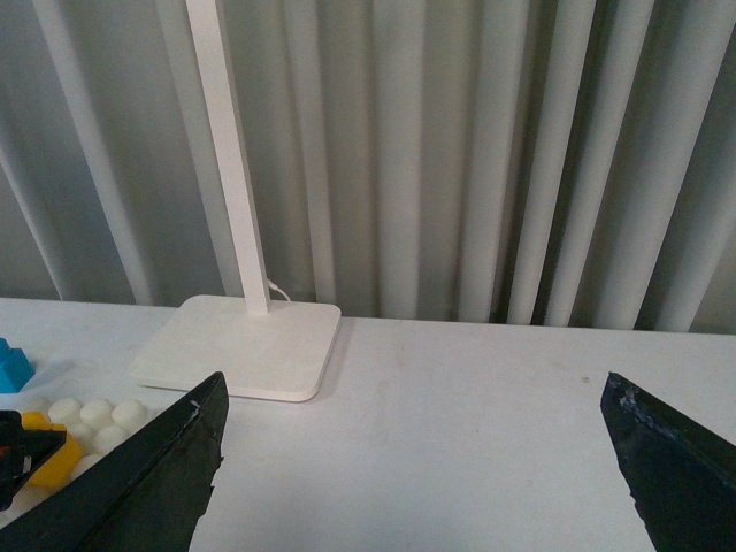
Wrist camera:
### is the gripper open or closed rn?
The gripper is open, with its two fingers wide apart.

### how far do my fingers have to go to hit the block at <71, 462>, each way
About 24.1cm to the left, 23.2cm down and 16.0cm forward.

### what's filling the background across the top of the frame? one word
Curtain

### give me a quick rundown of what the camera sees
A white tabletop sits in front of a pleated grey curtain, with a white stand on a flat square base towards the back left. At the left edge there's a blue item, a yellow item and a bumpy off-white item, all partly cut off or covered. Two dark gripper fingers come in from the lower left and lower right, and the table between them is clear.

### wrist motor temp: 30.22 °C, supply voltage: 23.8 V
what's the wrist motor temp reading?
The wrist motor temp is 30.22 °C.

